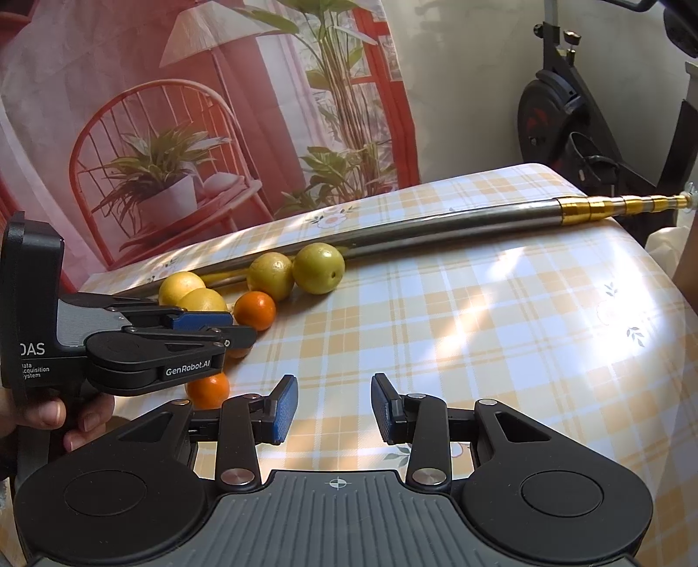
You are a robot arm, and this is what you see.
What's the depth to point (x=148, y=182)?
0.591 m or so.
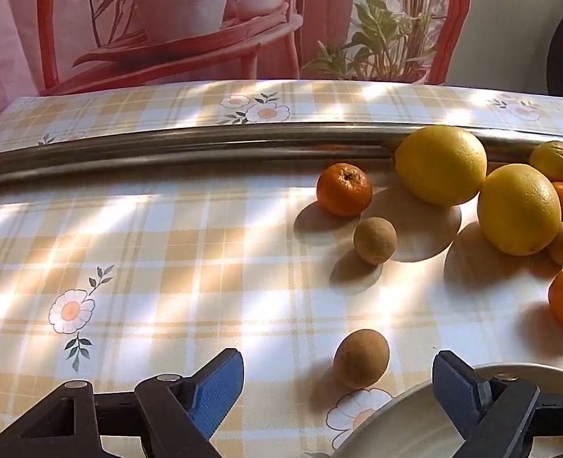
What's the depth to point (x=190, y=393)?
0.101 m or so.
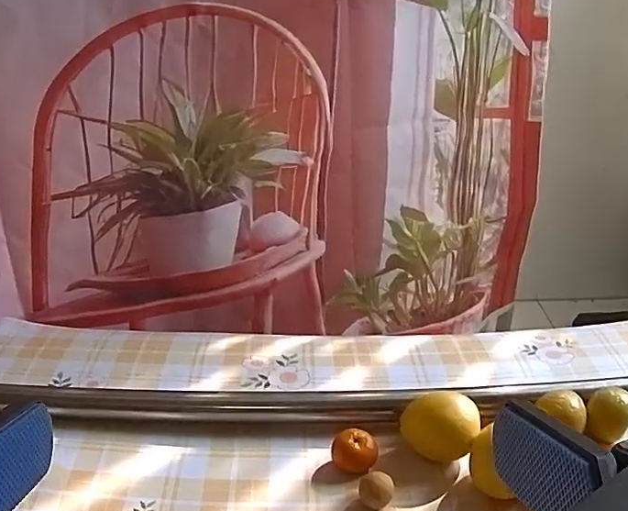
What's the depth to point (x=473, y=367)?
0.636 m or so.
